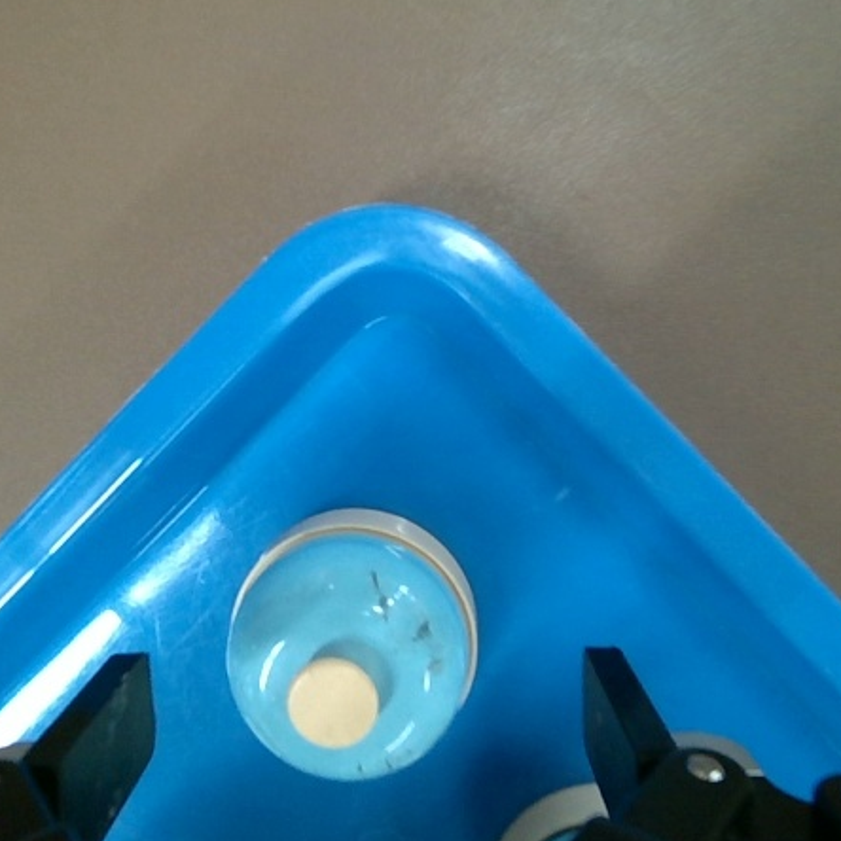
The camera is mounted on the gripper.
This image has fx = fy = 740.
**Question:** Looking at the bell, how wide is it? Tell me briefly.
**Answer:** roughly 2.2 inches

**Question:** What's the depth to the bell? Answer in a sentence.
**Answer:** The bell sits about 6.3 inches away.

